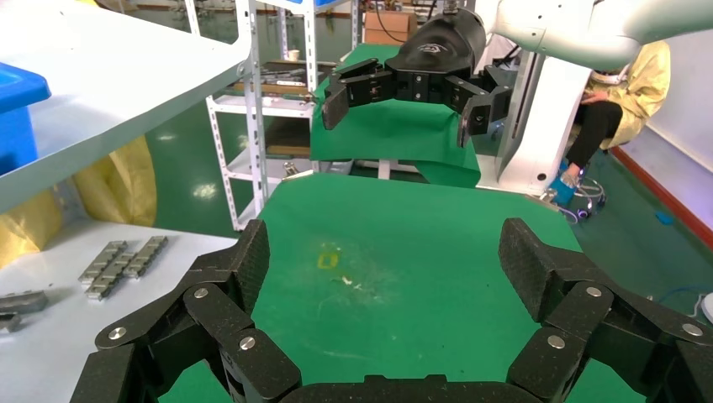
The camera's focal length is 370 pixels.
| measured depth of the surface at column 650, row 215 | 93in |
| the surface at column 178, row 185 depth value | 88in |
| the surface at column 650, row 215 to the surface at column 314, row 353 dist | 108in |
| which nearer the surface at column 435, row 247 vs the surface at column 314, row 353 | the surface at column 314, row 353 |
